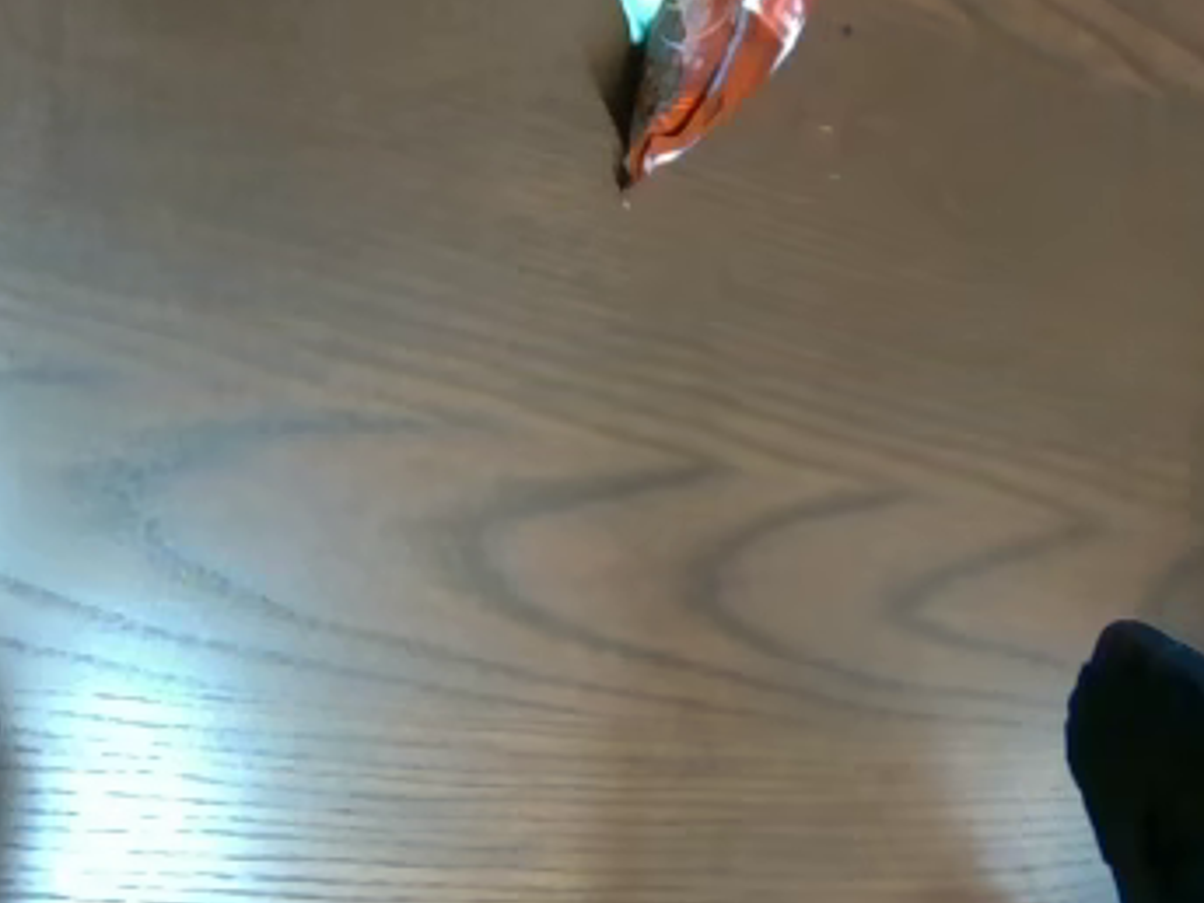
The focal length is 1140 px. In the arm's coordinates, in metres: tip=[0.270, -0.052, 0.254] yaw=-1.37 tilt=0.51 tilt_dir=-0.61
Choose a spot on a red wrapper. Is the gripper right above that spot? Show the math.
Red wrapper: at (722, 33)
Spot straight below the gripper: (183, 299)
Offset right in the image: about 0.165 m
Offset up in the image: about 0.084 m
Image right, in the arm's axes = (cos(yaw), sin(yaw)) = (cos(-1.37), sin(-1.37)) = (0.199, -0.980)
Image up, in the arm's axes = (-sin(yaw), cos(yaw)) = (0.980, 0.199)
Move = offset right * image right + offset up * image up = 0.165 * (0.199, -0.980) + 0.084 * (0.980, 0.199) = (0.115, -0.145) m
Target = tip + move = (0.270, -0.052) + (0.115, -0.145) = (0.385, -0.197) m
Length of the move = sqrt(0.115^2 + (-0.145)^2) = 0.185 m
Lined up (within 0.02 m)? 0.185 >= 0.02, so no
